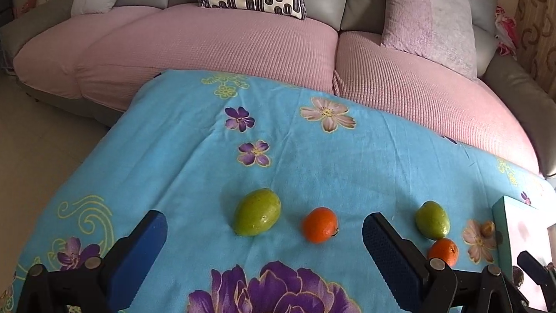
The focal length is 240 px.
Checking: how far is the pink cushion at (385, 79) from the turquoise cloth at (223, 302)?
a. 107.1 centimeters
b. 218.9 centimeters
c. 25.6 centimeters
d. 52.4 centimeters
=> d
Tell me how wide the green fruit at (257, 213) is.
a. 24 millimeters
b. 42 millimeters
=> b
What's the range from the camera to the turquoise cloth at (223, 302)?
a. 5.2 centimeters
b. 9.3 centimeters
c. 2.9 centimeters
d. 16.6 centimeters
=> d
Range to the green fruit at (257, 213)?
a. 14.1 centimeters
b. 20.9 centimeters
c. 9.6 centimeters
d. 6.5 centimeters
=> b
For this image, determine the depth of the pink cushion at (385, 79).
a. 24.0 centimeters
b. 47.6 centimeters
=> b
